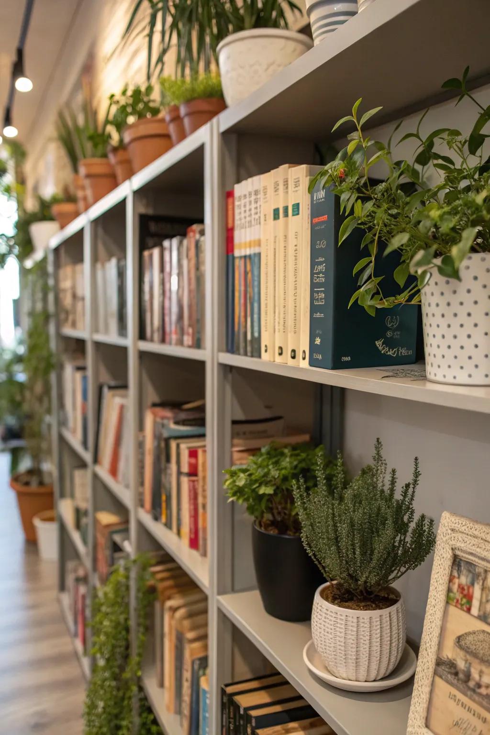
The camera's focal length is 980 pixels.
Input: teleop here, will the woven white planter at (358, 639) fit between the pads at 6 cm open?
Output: no
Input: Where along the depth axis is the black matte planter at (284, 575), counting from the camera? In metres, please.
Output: 1.415 m
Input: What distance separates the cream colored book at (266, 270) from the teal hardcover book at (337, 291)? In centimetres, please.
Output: 18.4 cm
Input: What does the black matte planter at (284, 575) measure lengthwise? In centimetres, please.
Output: 15.6 cm
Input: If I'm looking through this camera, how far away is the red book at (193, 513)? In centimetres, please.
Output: 173.0 cm
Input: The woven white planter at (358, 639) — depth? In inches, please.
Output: 48.6 in
